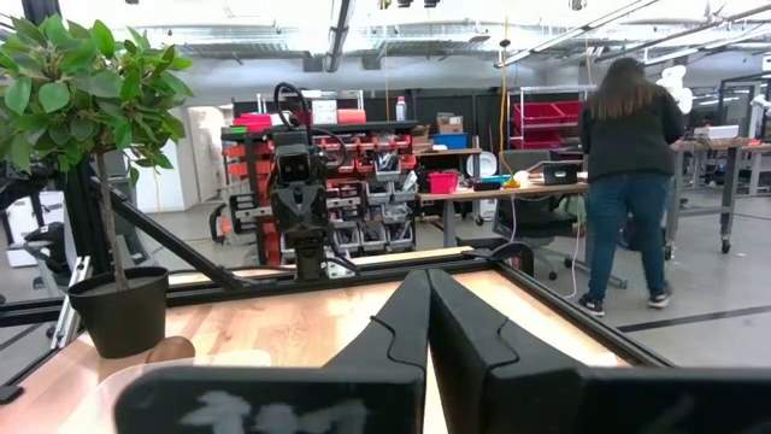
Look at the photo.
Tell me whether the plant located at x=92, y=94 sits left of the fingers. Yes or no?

Yes.

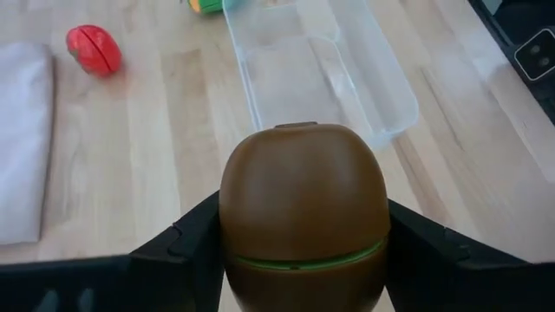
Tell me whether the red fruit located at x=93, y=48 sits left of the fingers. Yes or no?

Yes.

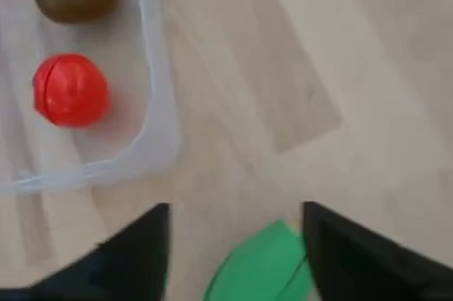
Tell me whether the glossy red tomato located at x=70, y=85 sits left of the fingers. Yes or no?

Yes.

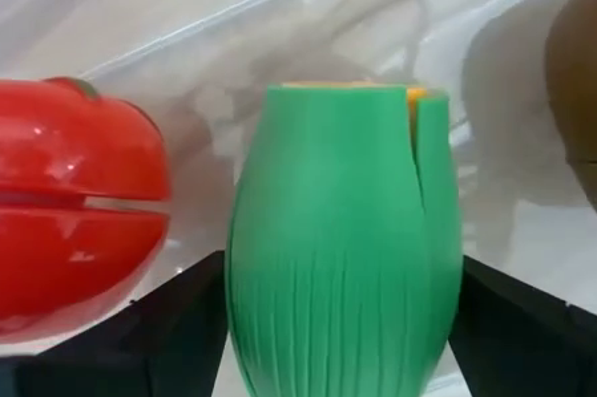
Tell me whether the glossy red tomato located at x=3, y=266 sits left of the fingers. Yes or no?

Yes.

